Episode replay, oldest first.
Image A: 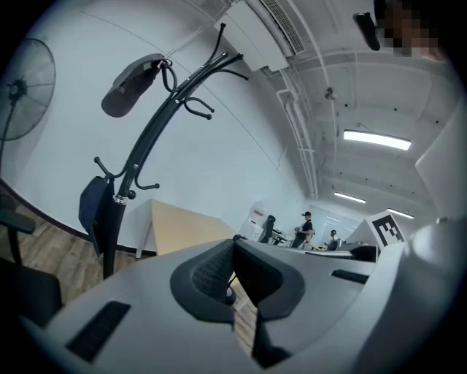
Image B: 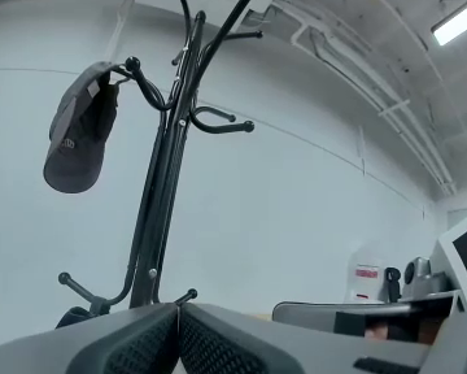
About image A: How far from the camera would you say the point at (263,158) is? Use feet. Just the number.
6.9
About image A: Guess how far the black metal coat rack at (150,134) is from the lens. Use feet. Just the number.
1.0
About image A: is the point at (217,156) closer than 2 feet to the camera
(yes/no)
no
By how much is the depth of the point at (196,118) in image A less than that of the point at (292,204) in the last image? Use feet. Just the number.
1.5
